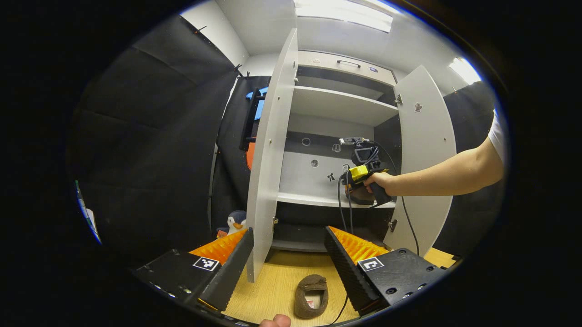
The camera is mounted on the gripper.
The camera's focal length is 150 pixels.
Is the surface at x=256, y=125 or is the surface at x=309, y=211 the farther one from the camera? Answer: The surface at x=256, y=125.
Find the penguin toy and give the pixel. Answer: x=235, y=220
